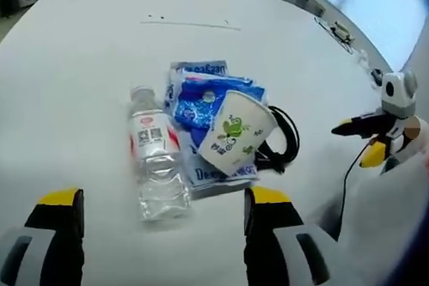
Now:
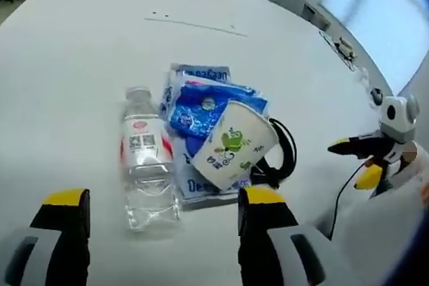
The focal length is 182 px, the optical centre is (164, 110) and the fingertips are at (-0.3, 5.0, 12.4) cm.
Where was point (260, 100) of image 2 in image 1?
[258, 89]
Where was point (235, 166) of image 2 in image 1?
[238, 150]
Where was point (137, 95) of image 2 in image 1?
[141, 95]
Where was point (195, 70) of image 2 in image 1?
[194, 67]
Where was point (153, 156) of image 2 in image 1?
[161, 148]
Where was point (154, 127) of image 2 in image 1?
[159, 121]
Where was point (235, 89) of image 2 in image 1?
[234, 81]
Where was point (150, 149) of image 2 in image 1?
[157, 141]
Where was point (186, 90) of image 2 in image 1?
[187, 86]
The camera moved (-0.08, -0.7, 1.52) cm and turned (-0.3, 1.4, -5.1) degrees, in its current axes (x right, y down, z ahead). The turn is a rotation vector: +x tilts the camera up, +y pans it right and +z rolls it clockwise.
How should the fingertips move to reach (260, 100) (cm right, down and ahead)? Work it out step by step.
In image 1: (258, 89)
Lens distortion: too large to triangulate
Estimated depth ≈ 23.5 cm
Right of the camera ≈ 13.7 cm
Down from the camera ≈ -1.4 cm
Offset = (right, down, depth) − fingertips = (13.7, -1.4, 23.5) − (-0.3, 5.0, 12.4) = (14.0, -6.4, 11.1) cm
Between the fingers? no
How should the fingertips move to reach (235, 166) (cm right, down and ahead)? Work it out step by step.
In image 1: (238, 150)
Lens distortion: too large to triangulate
Estimated depth ≈ 16.3 cm
Right of the camera ≈ 7.0 cm
Down from the camera ≈ 5.5 cm
Offset = (right, down, depth) − fingertips = (7.0, 5.5, 16.3) − (-0.3, 5.0, 12.4) = (7.3, 0.5, 3.9) cm
Between the fingers? no
